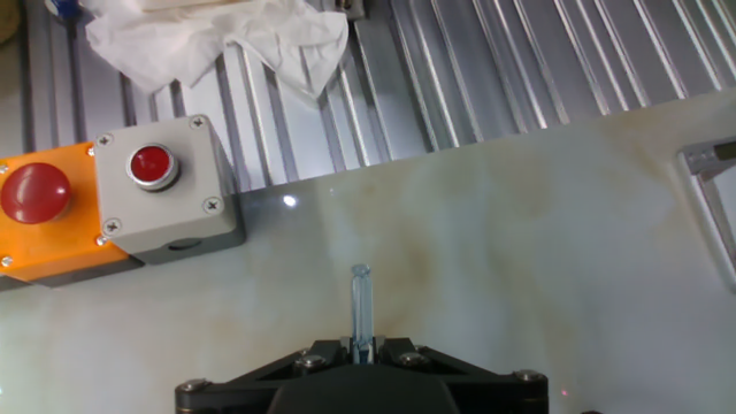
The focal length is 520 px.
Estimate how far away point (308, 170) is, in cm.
43.0
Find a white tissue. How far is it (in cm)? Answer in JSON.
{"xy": [162, 45], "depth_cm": 44.9}
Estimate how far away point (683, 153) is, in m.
0.446
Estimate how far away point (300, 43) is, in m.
0.458
